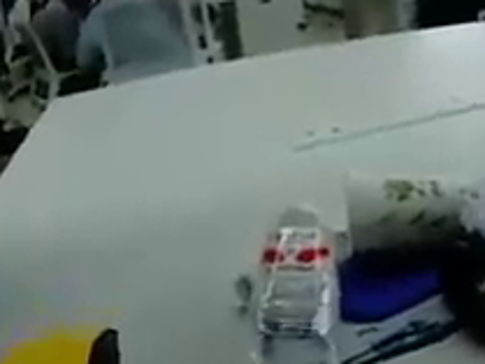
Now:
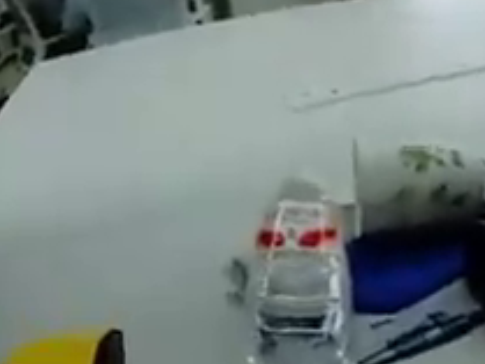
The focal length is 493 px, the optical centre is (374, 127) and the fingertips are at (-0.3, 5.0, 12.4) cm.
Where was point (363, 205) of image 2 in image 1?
[353, 229]
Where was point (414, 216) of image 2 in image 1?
[397, 238]
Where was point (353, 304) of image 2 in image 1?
[342, 313]
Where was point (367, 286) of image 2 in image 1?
[355, 299]
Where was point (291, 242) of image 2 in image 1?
[290, 258]
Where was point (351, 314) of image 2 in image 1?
[339, 321]
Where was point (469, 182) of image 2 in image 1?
[446, 209]
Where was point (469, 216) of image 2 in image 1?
[448, 239]
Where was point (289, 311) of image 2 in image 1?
[286, 316]
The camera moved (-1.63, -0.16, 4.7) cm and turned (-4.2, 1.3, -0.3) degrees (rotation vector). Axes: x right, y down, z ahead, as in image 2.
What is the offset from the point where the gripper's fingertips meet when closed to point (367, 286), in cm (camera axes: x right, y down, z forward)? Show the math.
Match in image 1: (355, 299)
Lens distortion: too large to triangulate
Depth by eye ≈ 28.7 cm
Right of the camera ≈ -0.4 cm
Down from the camera ≈ 9.6 cm
Offset = (right, down, depth) − fingertips = (-0.4, 9.6, 28.7) − (-0.3, 5.0, 12.4) = (-0.1, 4.6, 16.3) cm
Between the fingers? no
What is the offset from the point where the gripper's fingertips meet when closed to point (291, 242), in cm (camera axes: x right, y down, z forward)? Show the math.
Match in image 1: (290, 258)
Lens distortion: too large to triangulate
Depth by eye ≈ 25.1 cm
Right of the camera ≈ -4.4 cm
Down from the camera ≈ 6.0 cm
Offset = (right, down, depth) − fingertips = (-4.4, 6.0, 25.1) − (-0.3, 5.0, 12.4) = (-4.1, 1.0, 12.7) cm
Between the fingers? no
